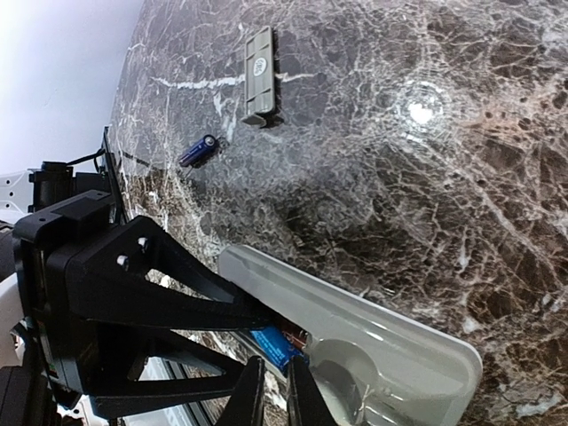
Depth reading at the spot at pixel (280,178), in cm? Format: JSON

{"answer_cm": 14.7}

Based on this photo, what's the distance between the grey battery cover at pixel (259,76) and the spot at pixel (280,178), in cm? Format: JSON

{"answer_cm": 6.1}

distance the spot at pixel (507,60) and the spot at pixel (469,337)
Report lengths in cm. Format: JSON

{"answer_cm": 8.8}

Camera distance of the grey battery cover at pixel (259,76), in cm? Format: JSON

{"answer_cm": 15.7}

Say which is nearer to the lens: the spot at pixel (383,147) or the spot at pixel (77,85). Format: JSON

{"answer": "spot at pixel (383,147)"}

